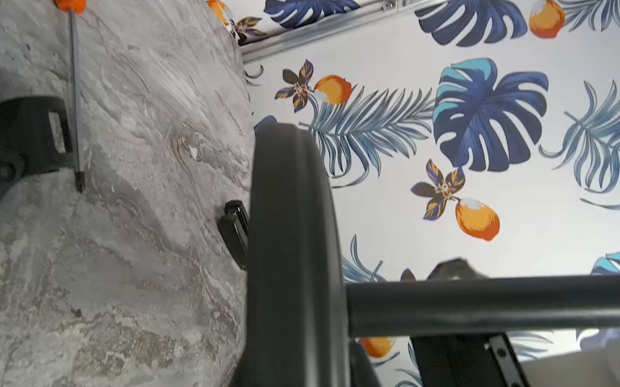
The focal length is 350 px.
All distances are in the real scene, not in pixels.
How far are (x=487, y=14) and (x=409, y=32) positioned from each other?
173mm

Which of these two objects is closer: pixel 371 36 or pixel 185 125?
pixel 185 125

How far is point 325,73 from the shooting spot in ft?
2.705

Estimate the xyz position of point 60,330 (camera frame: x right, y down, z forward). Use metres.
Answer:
(-0.170, 0.086, 0.244)

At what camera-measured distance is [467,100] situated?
2.474ft

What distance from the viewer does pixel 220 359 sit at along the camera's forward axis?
1.462 ft

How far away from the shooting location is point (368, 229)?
772mm

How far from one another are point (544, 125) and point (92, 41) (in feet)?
2.621

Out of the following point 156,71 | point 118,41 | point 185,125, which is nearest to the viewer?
point 118,41

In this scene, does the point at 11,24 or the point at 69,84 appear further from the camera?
the point at 69,84

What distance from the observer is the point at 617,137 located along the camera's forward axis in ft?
2.256

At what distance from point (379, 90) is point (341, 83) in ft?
0.303

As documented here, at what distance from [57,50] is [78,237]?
14.4 cm

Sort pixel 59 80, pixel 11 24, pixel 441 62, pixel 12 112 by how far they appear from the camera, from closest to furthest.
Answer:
pixel 12 112, pixel 11 24, pixel 59 80, pixel 441 62

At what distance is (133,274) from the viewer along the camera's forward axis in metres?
0.322

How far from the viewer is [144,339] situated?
32.2 cm

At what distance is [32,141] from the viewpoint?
8.30 inches

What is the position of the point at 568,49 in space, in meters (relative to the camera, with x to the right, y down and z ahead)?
(0.551, -0.289, 0.722)

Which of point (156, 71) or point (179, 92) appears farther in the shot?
point (179, 92)

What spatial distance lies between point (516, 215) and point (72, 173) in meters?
0.751

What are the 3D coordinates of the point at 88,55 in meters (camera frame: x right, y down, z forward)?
(-0.204, -0.119, 0.309)

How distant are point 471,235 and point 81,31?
28.29 inches

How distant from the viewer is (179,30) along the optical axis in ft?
1.632
